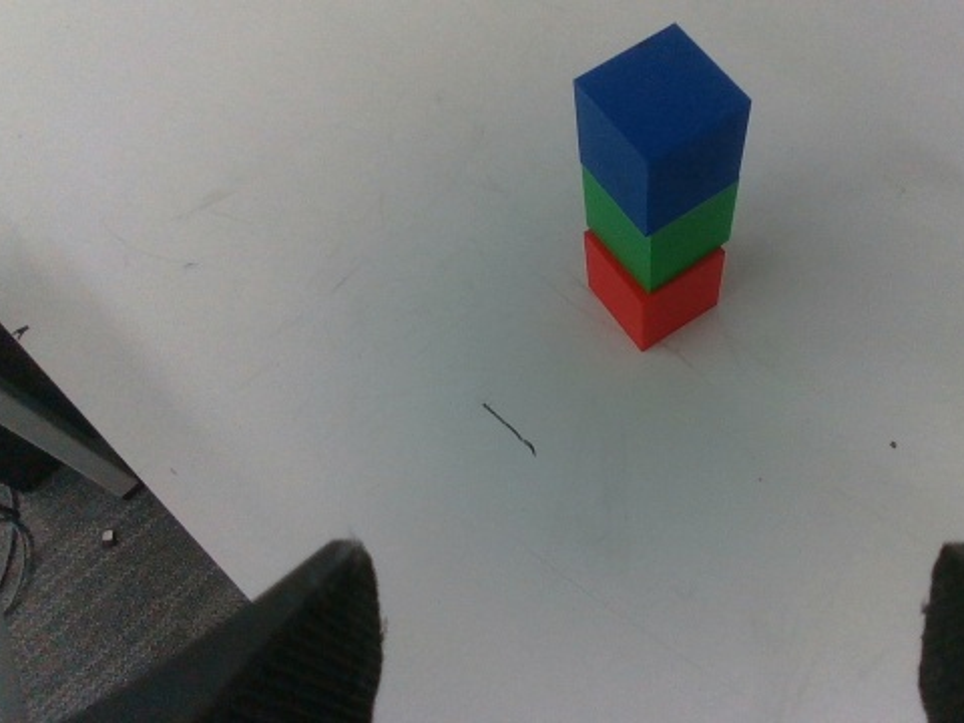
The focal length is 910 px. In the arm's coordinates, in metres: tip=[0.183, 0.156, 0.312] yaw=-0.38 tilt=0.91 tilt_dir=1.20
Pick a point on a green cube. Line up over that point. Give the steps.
Green cube: at (655, 254)
Going straight down, the gripper lands: below the picture
Gap right in the picture ~ 0.014 m
Gap up in the picture ~ 0.212 m
Picture right, in the arm's axes = (cos(yaw), sin(yaw)) = (cos(-0.38), sin(-0.38)) = (0.929, -0.371)
Picture up, in the arm's axes = (-sin(yaw), cos(yaw)) = (0.371, 0.929)
Move = gap right * picture right + gap up * picture up = 0.014 * (0.929, -0.371) + 0.212 * (0.371, 0.929) = (0.092, 0.192) m
Goal = tip + move = (0.183, 0.156) + (0.092, 0.192) = (0.275, 0.348) m
Distance to move = sqrt(0.092**2 + 0.192**2) = 0.213 m
Lined up before the move (within 0.02 m)? 0.213 >= 0.02, so no
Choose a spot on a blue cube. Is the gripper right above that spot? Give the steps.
Blue cube: at (665, 107)
Going straight down, the gripper lands: below the picture
Gap right in the picture ~ 0.016 m
Gap up in the picture ~ 0.232 m
Picture right, in the arm's axes = (cos(yaw), sin(yaw)) = (cos(-0.38), sin(-0.38)) = (0.929, -0.371)
Picture up, in the arm's axes = (-sin(yaw), cos(yaw)) = (0.371, 0.929)
Move = gap right * picture right + gap up * picture up = 0.016 * (0.929, -0.371) + 0.232 * (0.371, 0.929) = (0.101, 0.210) m
Goal = tip + move = (0.183, 0.156) + (0.101, 0.210) = (0.284, 0.366) m
Distance to move = sqrt(0.101**2 + 0.210**2) = 0.233 m
Lined up (within 0.02 m)? 0.233 >= 0.02, so no
